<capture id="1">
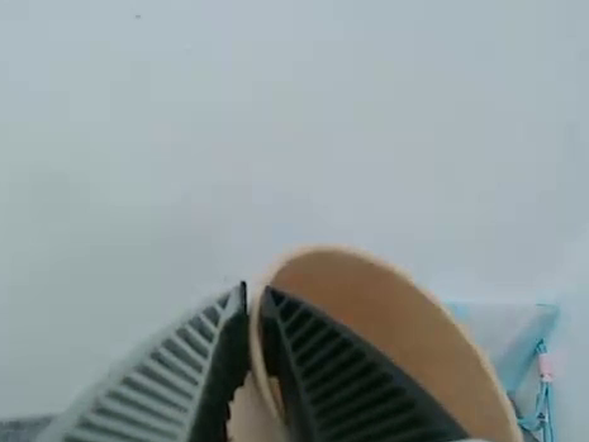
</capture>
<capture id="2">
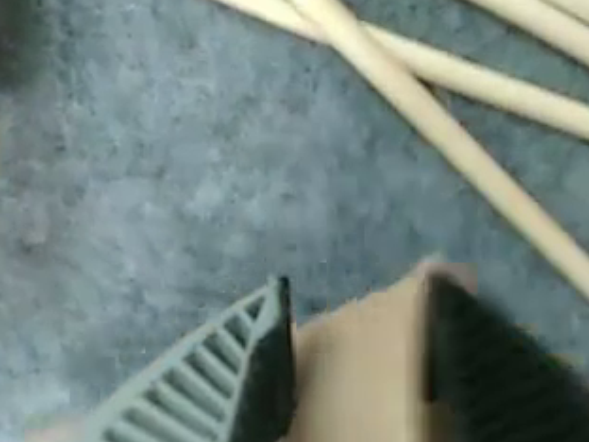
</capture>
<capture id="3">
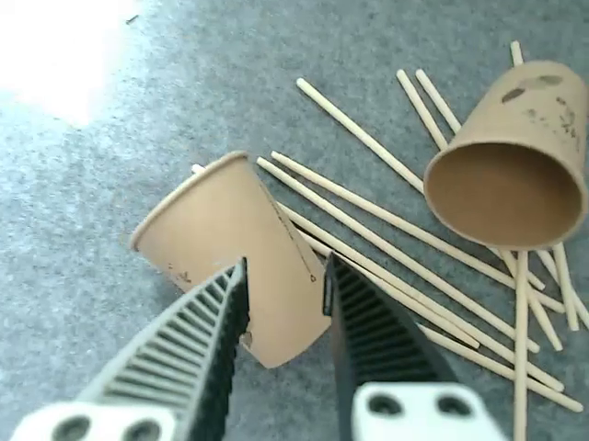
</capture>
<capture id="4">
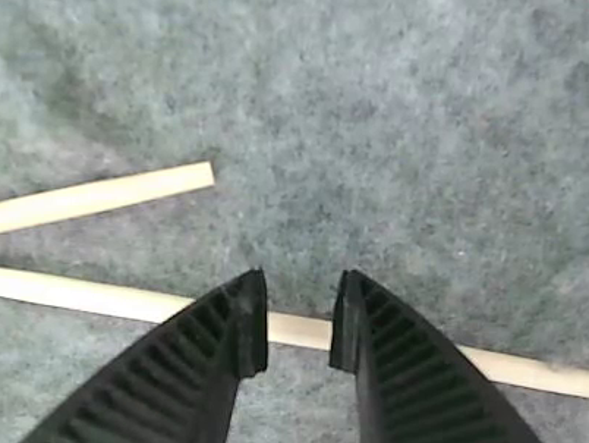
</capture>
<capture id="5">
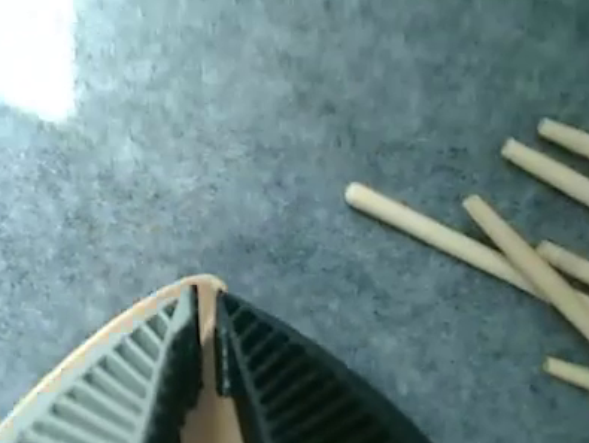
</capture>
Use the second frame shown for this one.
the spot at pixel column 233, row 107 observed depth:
15.0 centimeters
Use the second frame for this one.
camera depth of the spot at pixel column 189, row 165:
15.5 centimeters
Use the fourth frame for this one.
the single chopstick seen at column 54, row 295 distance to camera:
13.1 centimeters
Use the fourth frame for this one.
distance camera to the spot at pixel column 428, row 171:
13.0 centimeters
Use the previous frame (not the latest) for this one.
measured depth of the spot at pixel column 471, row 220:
13.3 centimeters
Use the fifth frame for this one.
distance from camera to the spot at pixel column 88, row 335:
17.3 centimeters
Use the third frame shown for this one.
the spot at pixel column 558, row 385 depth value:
22.4 centimeters
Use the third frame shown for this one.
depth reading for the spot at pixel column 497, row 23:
28.9 centimeters
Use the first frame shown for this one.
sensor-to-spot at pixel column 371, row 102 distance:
41.8 centimeters
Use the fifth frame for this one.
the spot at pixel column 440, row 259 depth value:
16.7 centimeters
